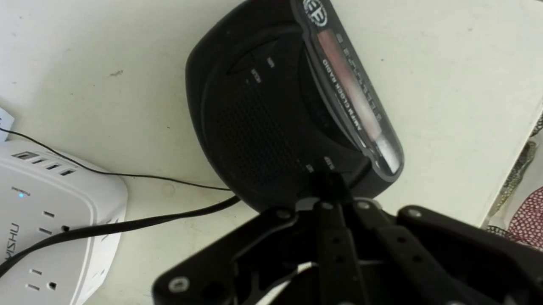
Kindly provide the distance between the white power block @ x=46, y=220 and point x=114, y=95. Report lengths in cm.

9.2 centimetres

Kindly provide the distance between point x=518, y=17 and point x=26, y=192. Report lengths in cm.

32.4 centimetres

Kindly provide the distance between point x=223, y=239 and point x=284, y=156. Report lengths in cm.

7.3 centimetres

Kindly provide the distance between point x=307, y=57 and point x=529, y=166. Report lengths in cm.

30.4 centimetres

Who's closer to the camera, point x=284, y=156 or the white power block @ x=46, y=220?

point x=284, y=156

In this picture, how far from the camera is point x=114, y=95 in cm?

21.7 centimetres

Are the camera and point x=518, y=17 separated by more than 30 centimetres? (yes/no)

no

